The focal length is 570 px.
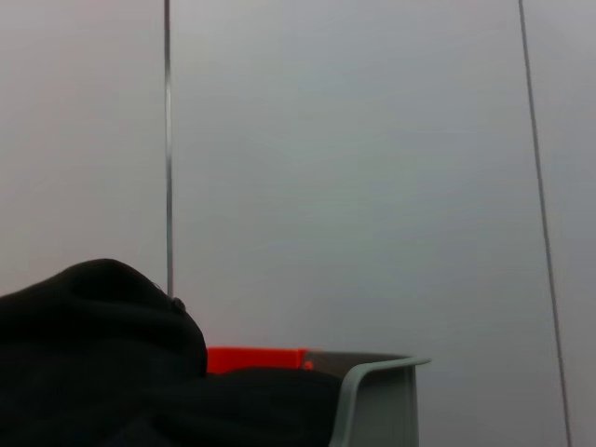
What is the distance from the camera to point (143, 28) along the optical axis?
46.7cm

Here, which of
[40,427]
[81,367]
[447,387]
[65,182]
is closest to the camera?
[40,427]

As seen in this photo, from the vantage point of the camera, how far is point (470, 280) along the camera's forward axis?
534mm

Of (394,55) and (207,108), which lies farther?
(394,55)

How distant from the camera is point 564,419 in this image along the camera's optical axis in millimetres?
540

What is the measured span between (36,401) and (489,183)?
0.468 m

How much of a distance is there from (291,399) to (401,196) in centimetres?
32.2

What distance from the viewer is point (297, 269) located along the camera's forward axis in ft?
1.553

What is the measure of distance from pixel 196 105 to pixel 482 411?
365 mm

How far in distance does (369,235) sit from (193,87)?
19.8 cm

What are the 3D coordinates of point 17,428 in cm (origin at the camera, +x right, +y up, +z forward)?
(-9.4, -6.9, 19.5)

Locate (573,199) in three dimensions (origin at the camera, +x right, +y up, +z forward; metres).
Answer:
(0.294, 0.028, 0.599)

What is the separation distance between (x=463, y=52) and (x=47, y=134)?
1.331 ft

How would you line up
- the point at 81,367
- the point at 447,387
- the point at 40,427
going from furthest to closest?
the point at 447,387
the point at 81,367
the point at 40,427

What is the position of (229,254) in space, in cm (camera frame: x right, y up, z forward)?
(-5.1, -2.3, 45.5)

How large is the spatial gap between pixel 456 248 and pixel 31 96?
1.260ft

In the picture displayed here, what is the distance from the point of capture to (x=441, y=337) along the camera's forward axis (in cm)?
50.9

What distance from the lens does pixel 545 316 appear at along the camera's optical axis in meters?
0.556

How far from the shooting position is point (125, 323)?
9.96 inches

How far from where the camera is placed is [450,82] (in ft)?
1.873

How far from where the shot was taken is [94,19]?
1.489 feet

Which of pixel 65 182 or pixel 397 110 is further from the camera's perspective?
pixel 397 110

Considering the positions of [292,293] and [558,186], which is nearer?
[292,293]
